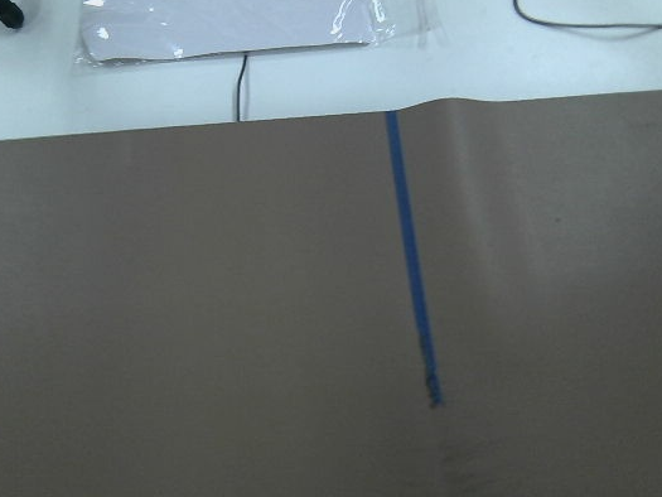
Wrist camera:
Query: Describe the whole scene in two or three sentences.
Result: A large, flat brown sheet covers most of the view, with a blue strip running from its top edge down toward the middle. Behind it is a white surface with a clear plastic package holding something pale, along with some thin dark cables. A small black object is partly visible in the top left corner.
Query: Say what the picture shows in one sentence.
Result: The picture shows a brown sheet with a blue strip on it, lying on a white surface with a clear plastic package and dark cables behind it.
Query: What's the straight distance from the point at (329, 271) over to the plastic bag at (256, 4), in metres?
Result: 0.389
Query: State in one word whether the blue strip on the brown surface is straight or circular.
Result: Straight
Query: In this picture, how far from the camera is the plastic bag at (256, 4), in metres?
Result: 0.690
